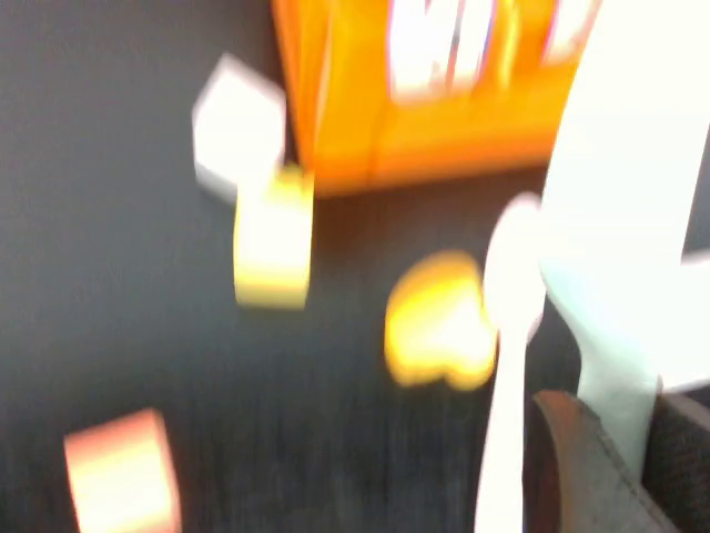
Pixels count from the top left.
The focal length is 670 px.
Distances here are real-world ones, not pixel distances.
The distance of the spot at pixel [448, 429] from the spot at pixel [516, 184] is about 15.1 cm.
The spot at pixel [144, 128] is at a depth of 37.3 cm.
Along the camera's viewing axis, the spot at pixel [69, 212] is 35.5 cm out.
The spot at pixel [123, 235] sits 35.6 cm from the camera.
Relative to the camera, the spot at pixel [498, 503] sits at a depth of 34.5 cm.
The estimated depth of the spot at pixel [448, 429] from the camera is 35.6 cm.
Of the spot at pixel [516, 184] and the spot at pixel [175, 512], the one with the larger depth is the spot at pixel [516, 184].
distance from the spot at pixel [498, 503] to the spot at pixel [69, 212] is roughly 26.9 cm
